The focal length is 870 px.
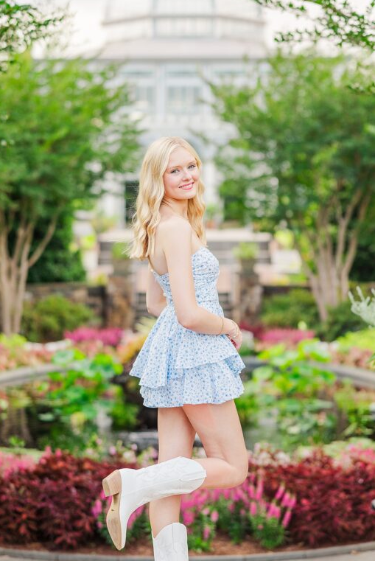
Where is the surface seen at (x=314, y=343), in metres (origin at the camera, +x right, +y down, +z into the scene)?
(1.71, 0.84, 11.75)

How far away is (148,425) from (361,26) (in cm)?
546

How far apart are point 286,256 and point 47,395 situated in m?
18.1

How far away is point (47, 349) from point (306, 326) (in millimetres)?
5040

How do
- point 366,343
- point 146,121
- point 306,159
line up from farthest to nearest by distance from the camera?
point 146,121 > point 306,159 > point 366,343

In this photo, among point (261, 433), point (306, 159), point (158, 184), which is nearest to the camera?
point (158, 184)

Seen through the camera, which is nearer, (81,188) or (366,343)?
(366,343)

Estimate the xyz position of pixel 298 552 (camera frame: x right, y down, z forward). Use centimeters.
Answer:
(75, 183, 588)

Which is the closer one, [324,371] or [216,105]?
[324,371]

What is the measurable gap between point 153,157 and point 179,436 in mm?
1140

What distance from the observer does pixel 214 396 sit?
3431 mm

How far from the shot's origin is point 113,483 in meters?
3.32

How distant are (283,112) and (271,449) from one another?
9.08 meters

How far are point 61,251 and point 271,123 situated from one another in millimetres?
5525

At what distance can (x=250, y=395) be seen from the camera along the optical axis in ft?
34.5

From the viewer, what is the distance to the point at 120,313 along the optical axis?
1871 cm

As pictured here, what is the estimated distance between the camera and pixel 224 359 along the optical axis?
3522 millimetres

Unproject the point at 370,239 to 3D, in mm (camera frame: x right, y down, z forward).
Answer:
(3468, -783, 16543)

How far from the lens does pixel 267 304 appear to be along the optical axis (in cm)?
1759

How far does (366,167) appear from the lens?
15821 millimetres

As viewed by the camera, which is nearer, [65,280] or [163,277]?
[163,277]

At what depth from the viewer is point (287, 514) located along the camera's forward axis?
19.2 ft

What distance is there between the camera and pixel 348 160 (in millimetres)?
15820
